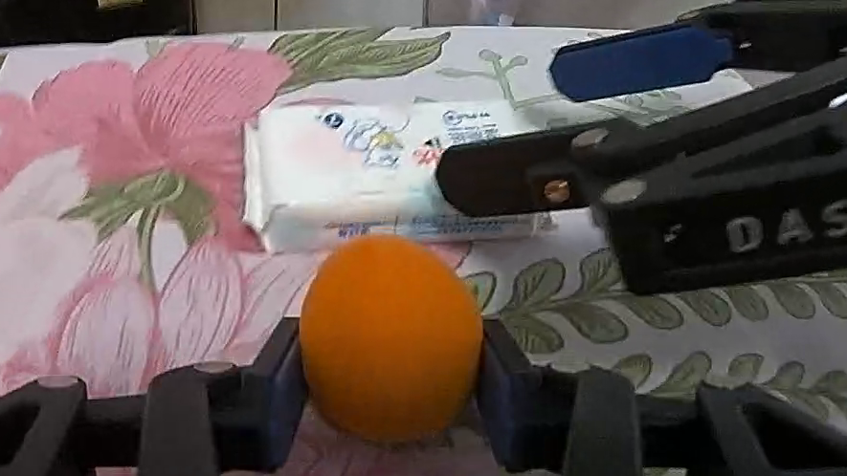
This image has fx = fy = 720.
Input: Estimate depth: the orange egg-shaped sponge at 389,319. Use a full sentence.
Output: The orange egg-shaped sponge at 389,319 has a depth from the camera of 0.120m.
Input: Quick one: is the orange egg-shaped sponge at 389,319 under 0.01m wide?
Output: no
